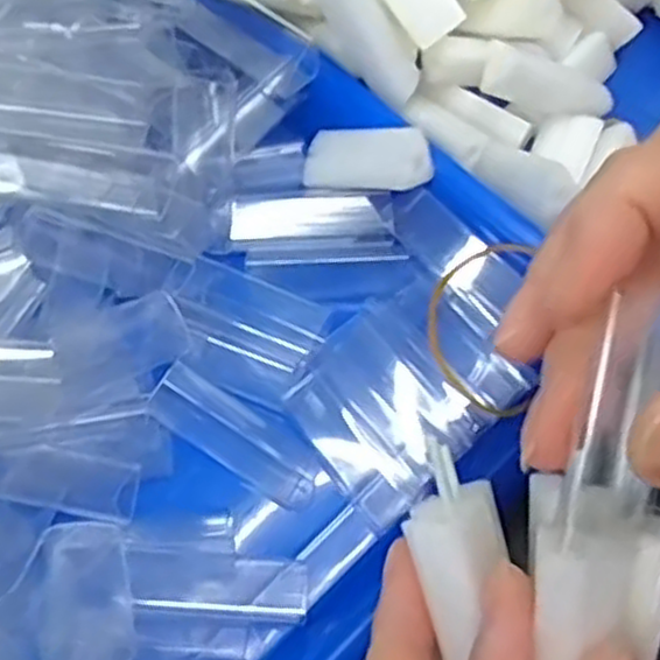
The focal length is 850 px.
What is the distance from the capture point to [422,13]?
28.0cm

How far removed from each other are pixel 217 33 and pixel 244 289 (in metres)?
0.089

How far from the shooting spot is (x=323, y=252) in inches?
11.07

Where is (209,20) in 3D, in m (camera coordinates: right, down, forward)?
(-0.041, -0.105, 0.288)

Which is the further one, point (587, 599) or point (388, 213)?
point (388, 213)

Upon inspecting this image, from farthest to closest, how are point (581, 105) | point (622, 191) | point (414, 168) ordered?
point (581, 105), point (414, 168), point (622, 191)

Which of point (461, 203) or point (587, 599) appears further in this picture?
point (461, 203)

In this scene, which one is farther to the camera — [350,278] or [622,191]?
[350,278]

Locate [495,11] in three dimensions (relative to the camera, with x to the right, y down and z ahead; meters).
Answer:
(0.057, -0.110, 0.296)

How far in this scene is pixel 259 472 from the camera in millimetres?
267

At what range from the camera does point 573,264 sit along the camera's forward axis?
16.1 cm

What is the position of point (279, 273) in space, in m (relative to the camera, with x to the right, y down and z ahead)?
(-0.017, -0.019, 0.281)

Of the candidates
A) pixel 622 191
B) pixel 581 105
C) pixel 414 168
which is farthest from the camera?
pixel 581 105

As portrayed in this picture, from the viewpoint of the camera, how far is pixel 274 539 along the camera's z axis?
26.3cm

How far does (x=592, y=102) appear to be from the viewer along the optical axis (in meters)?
0.299

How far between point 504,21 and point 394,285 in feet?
0.329

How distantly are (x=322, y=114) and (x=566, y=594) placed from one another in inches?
7.44

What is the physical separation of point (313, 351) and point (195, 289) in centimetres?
4.4

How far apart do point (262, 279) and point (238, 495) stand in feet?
0.230

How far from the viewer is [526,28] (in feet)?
0.968

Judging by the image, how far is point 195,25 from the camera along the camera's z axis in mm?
286

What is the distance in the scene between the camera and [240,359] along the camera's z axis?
27.2 centimetres

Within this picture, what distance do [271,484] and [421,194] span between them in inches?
4.16
